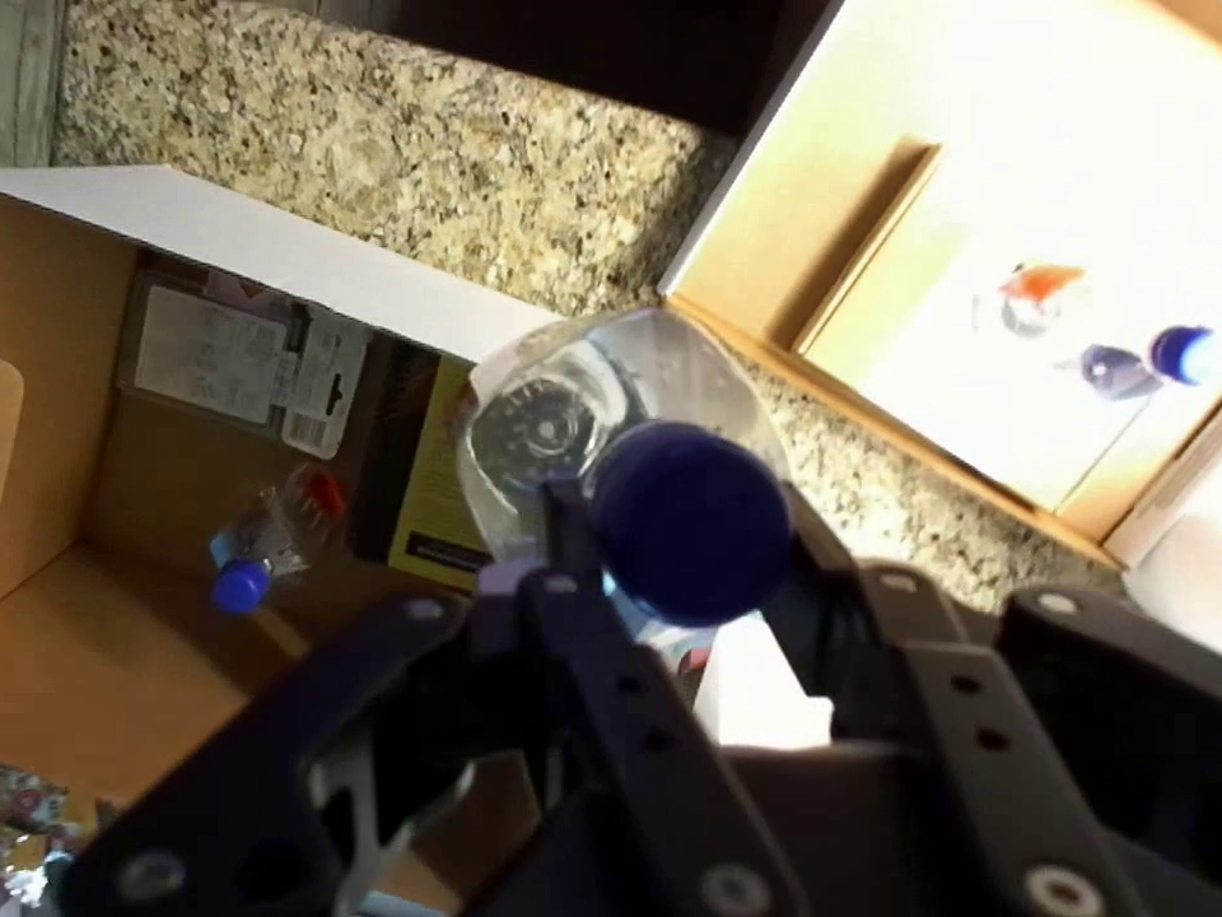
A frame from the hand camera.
Question: gripper aperture needed for the blue cap at (691, 517)? A rough figure will do.
Answer: About 30 mm.

Question: Depth comparison between the blue cap at (691, 517) and the shallow brown cardboard tray at (52, 653): which is farther?
Answer: The shallow brown cardboard tray.

